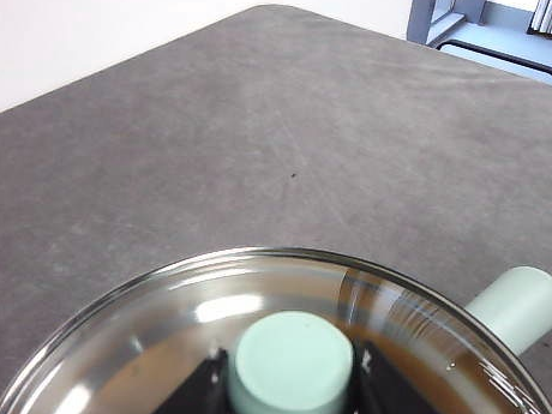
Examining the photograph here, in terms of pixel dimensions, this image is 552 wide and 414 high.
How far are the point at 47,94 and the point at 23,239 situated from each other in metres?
0.236

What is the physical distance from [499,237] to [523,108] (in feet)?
0.812

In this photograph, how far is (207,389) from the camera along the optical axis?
0.098 metres

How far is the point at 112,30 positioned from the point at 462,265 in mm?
470

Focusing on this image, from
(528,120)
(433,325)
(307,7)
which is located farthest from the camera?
(307,7)

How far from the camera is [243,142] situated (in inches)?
21.52

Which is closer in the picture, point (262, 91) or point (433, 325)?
point (433, 325)

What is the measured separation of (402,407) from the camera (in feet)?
0.290

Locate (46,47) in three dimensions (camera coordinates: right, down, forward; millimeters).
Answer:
(-237, -165, 583)

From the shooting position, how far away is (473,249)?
0.440 meters

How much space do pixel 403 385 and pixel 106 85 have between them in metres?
0.589

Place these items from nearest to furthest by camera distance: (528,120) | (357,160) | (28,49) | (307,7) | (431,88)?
(357,160) → (28,49) → (528,120) → (431,88) → (307,7)

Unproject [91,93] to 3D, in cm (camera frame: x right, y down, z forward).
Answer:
(-19.9, -12.3, 60.7)

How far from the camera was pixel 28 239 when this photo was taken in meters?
0.422

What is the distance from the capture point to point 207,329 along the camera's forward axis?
0.614 ft

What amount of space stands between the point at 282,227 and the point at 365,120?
0.664 feet

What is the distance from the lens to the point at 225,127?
1.853 feet

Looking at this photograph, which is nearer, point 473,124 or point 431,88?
point 473,124

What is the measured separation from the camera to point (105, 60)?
651 millimetres

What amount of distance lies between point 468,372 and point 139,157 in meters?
0.404

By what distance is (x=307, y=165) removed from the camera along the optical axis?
0.523 meters

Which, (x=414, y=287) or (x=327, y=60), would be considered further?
(x=327, y=60)

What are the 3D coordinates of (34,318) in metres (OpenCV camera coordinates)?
(-0.159, 0.074, 0.363)
